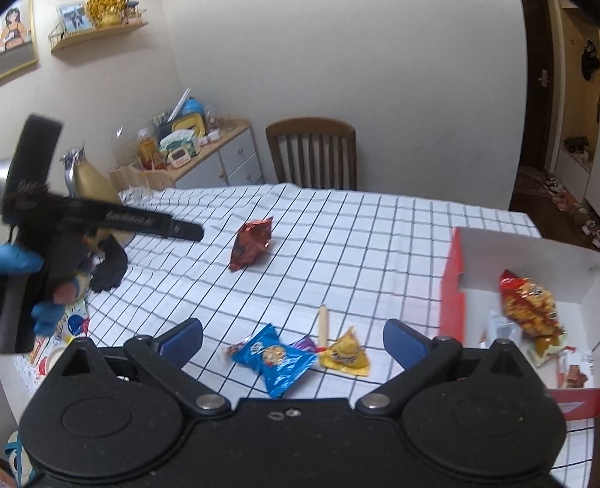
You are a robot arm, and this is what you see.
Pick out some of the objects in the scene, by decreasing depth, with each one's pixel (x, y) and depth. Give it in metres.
1. white drawer cabinet: [249, 172], 1.284 m
2. brown wooden chair: [317, 152], 1.224 m
3. white drawer cabinet: [236, 152], 1.160 m
4. white drawer cabinet: [209, 173], 1.011 m
5. white digital timer: [180, 156], 0.910 m
6. gold thermos jug: [83, 180], 0.486 m
7. red snack packet: [253, 239], 0.470 m
8. beige stick: [323, 312], 0.375 m
9. purple snack packet: [305, 343], 0.342 m
10. yellow snack packet: [346, 355], 0.300 m
11. blue snack packet: [280, 365], 0.299 m

